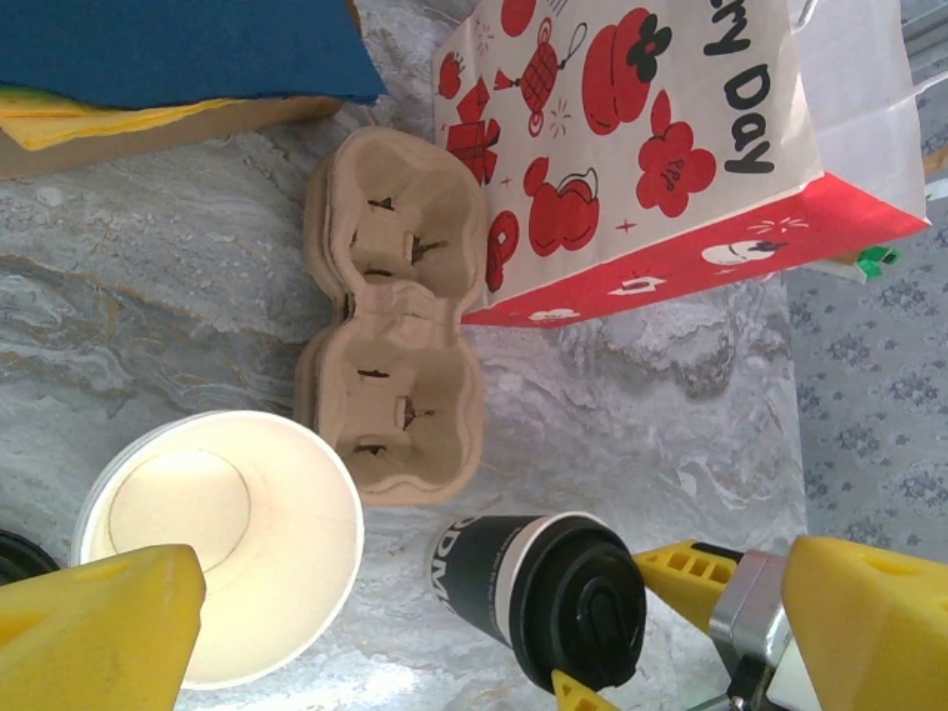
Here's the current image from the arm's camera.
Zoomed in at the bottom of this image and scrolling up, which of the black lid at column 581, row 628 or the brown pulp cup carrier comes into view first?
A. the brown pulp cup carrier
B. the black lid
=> B
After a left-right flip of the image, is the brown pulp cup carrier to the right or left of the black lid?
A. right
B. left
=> A
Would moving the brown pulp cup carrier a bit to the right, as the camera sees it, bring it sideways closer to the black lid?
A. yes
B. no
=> A
